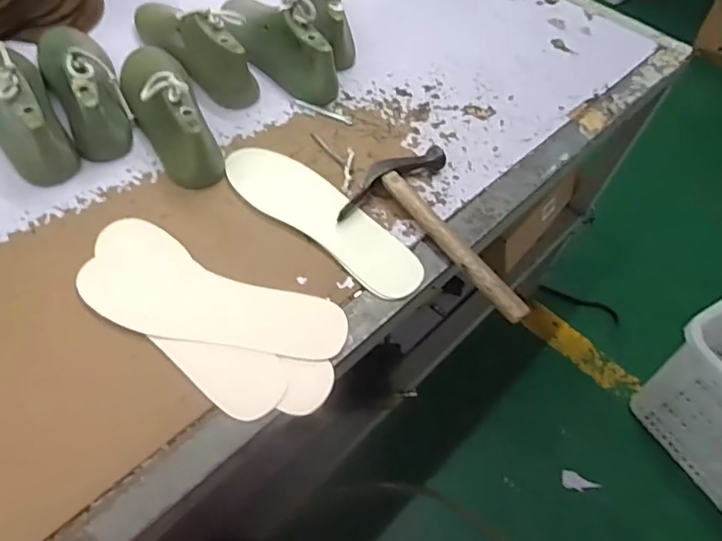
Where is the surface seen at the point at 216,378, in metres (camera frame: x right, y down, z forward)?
(-0.127, 0.093, 0.473)

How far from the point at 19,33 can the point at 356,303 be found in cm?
63.9

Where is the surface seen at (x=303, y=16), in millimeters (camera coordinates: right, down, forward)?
(-76, -330, 670)

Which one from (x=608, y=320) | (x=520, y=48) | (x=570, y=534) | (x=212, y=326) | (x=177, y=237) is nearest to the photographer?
(x=212, y=326)

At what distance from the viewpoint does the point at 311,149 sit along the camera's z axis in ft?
2.124

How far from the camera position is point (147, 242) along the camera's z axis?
54.2 centimetres

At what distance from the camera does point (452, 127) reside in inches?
27.62

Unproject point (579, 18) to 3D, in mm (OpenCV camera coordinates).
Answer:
(366, -427, 897)

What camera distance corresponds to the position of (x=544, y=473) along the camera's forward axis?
46.79 inches

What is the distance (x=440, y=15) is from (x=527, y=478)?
92.9 cm

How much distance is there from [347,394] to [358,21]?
0.580 m

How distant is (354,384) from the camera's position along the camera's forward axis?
867 millimetres

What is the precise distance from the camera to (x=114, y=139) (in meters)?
0.591

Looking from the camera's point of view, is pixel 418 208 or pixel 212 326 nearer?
pixel 212 326

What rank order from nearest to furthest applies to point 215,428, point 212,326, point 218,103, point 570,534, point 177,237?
point 215,428, point 212,326, point 177,237, point 218,103, point 570,534

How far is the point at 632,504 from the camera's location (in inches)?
44.99

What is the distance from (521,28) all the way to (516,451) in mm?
852

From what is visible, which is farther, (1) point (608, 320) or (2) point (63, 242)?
(1) point (608, 320)

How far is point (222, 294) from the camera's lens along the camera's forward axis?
527mm

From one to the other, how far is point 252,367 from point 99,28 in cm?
58.7

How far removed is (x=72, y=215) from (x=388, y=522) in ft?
2.751

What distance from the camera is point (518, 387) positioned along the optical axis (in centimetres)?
128.4

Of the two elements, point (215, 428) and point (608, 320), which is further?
point (608, 320)
